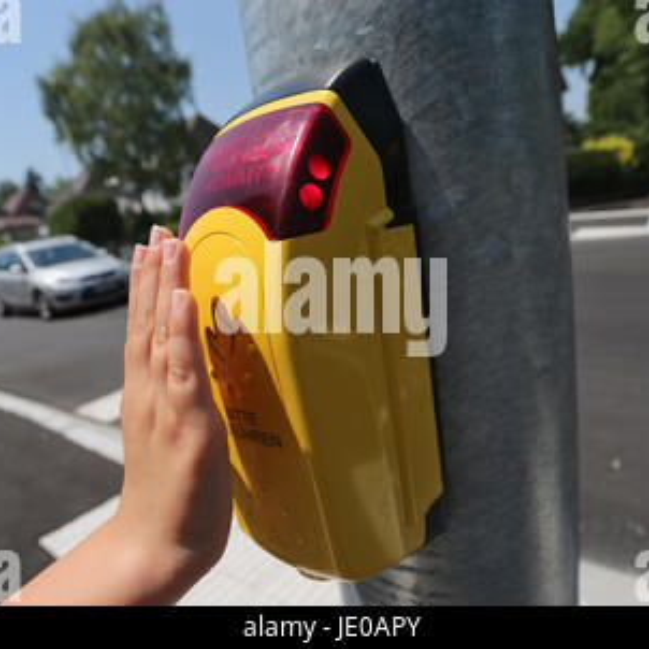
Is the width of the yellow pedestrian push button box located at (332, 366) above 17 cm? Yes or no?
No.
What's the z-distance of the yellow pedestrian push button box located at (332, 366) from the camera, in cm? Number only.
28
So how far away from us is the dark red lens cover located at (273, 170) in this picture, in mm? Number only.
273
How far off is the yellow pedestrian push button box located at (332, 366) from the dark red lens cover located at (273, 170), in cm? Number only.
9
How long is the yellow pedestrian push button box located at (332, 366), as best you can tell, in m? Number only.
0.22
